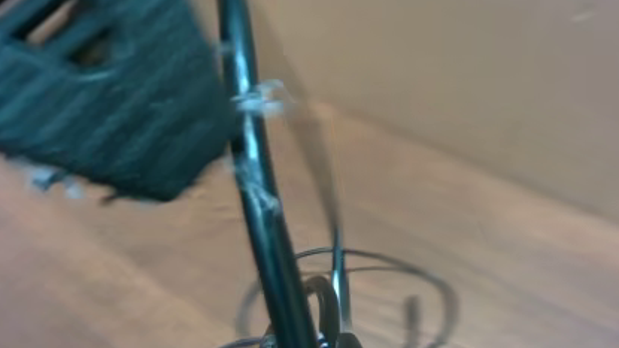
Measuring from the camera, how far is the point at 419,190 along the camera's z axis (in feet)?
1.96

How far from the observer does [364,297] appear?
48.0 centimetres

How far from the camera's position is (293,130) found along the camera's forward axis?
2.269ft

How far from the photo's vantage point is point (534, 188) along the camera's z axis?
0.60 meters

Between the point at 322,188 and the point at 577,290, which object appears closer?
the point at 577,290

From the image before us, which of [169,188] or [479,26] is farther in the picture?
[479,26]

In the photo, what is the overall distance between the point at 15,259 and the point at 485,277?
494 mm

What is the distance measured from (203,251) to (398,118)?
1.084 feet

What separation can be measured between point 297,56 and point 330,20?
0.09 meters

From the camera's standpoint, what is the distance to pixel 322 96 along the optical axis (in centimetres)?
74.6

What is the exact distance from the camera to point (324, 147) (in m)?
0.66

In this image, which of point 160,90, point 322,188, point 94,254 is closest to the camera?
point 160,90

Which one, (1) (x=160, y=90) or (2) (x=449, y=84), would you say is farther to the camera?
(2) (x=449, y=84)

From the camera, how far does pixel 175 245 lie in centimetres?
53.0

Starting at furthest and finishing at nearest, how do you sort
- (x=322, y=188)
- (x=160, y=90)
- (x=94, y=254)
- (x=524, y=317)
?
(x=322, y=188), (x=94, y=254), (x=524, y=317), (x=160, y=90)

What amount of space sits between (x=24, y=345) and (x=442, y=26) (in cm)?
54.8

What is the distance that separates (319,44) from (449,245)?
34.2cm

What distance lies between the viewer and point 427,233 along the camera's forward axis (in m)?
0.54

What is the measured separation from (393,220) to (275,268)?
0.50m

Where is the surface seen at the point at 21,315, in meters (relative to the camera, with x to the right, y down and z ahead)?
(-0.273, 0.135, 0.465)

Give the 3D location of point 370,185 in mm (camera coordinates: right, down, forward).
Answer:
(77, 15, 604)

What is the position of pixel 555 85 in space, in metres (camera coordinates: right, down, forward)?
(0.276, -0.099, 0.530)

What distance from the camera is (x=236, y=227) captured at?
55.1 centimetres
